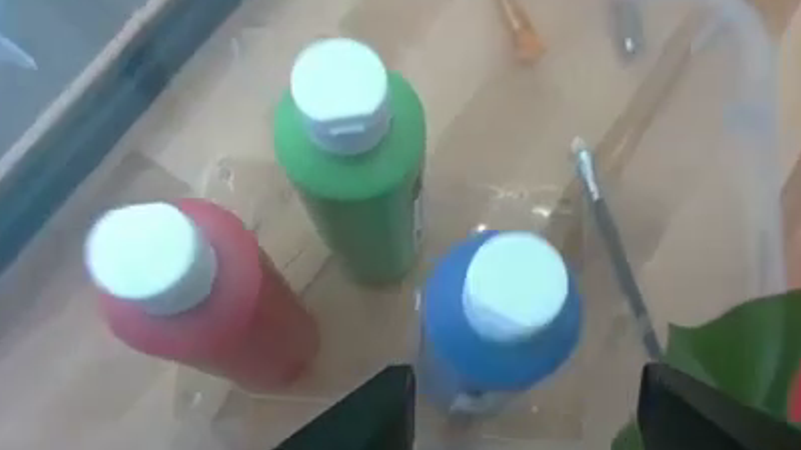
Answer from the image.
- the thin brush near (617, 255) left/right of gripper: right
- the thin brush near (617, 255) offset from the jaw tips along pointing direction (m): 0.238
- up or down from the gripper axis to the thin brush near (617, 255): down
